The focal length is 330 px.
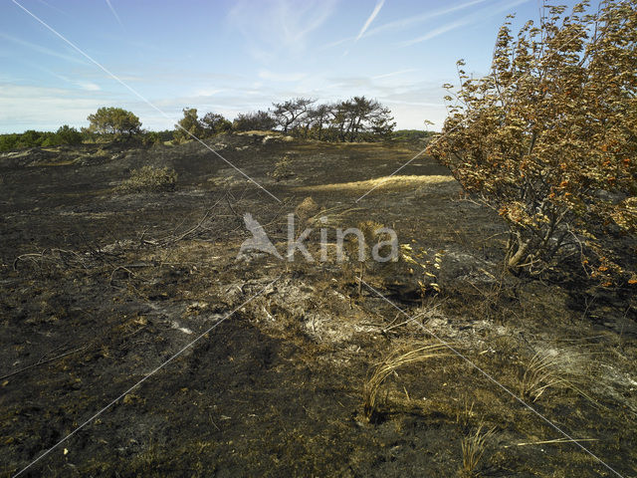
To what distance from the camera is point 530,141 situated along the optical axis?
18.2 ft

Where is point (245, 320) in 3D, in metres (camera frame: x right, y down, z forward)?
(-1.13, 1.25, 5.13)

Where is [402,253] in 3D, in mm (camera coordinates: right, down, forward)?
(1750, 300, 6906)

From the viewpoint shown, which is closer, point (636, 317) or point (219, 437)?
point (219, 437)

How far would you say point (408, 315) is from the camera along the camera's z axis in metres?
5.25

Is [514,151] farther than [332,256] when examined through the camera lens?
No

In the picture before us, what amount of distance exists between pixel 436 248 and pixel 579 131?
3648mm

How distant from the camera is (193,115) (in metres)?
41.4

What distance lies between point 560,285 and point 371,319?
375cm

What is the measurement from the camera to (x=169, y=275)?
652 cm

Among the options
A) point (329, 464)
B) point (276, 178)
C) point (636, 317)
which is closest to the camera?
point (329, 464)

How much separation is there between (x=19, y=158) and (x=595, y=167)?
35.7m

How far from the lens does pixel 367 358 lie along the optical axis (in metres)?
4.37

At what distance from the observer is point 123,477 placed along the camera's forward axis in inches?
104

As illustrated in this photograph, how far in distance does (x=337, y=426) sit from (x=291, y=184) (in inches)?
635

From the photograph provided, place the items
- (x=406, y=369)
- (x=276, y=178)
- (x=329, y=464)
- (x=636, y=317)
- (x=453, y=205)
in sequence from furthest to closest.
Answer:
(x=276, y=178), (x=453, y=205), (x=636, y=317), (x=406, y=369), (x=329, y=464)

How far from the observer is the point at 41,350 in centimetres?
427

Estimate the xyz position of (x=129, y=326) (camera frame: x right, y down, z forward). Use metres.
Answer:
(-2.76, 1.27, 4.85)

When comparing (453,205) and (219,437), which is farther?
(453,205)

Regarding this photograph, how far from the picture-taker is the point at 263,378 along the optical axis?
388 centimetres

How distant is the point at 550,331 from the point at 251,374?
436cm

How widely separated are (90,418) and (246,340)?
189cm

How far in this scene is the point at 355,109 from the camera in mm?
43719
